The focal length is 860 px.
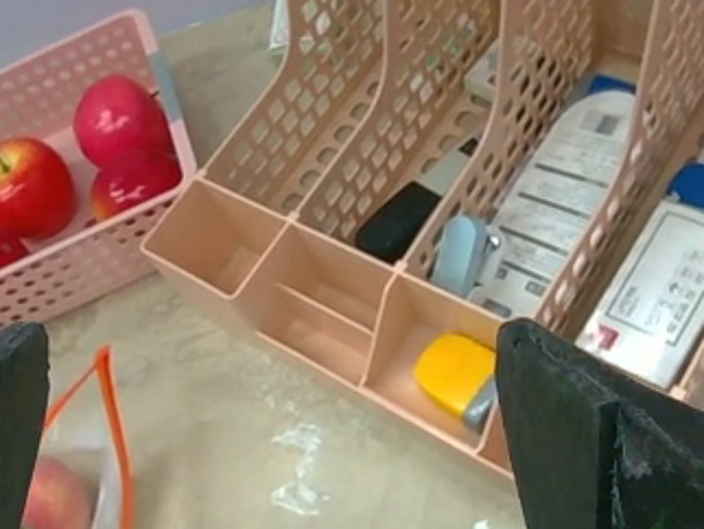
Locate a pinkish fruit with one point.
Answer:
(55,514)

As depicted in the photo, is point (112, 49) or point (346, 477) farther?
point (112, 49)

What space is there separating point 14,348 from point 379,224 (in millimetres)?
431

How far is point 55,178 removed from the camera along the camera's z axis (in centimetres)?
65.3

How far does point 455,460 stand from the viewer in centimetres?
51.8

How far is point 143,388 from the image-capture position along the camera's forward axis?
0.601m

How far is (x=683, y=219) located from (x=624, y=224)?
3.5cm

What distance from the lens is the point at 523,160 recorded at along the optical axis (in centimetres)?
59.0

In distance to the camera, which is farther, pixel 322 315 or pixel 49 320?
pixel 49 320

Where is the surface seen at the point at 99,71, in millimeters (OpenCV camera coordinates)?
(-216, -166, 716)

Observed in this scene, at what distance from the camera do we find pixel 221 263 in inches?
24.66

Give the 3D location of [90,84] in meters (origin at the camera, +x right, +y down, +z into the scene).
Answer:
(-0.226, -0.156, 0.722)

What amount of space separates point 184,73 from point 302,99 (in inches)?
6.73

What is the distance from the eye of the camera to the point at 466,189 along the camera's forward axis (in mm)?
544

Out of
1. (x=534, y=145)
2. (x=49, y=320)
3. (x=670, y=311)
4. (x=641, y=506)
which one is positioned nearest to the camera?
(x=641, y=506)

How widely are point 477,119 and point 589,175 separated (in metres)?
0.128

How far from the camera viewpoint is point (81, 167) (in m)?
0.720

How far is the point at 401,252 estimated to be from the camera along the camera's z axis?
547 millimetres
